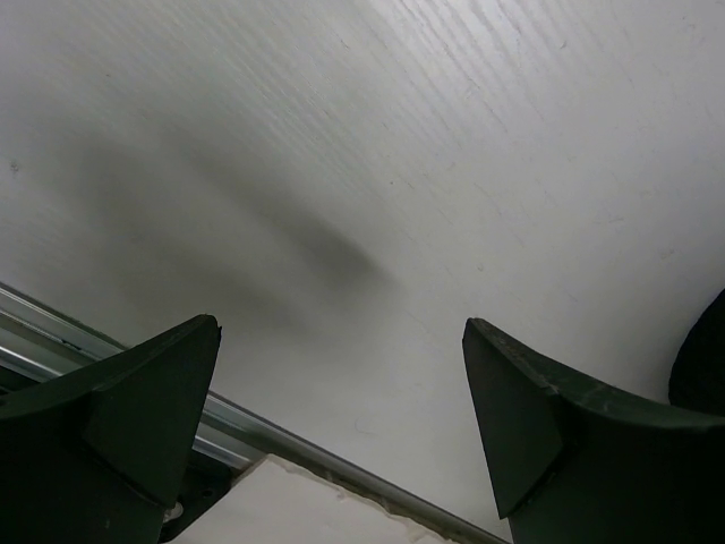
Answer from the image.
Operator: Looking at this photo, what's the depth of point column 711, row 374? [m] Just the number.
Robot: 0.236
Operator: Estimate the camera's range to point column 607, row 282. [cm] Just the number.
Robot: 22.1
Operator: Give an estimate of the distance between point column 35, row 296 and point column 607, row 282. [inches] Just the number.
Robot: 10.2
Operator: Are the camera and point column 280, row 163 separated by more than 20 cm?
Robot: no
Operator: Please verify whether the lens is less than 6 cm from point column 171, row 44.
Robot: no
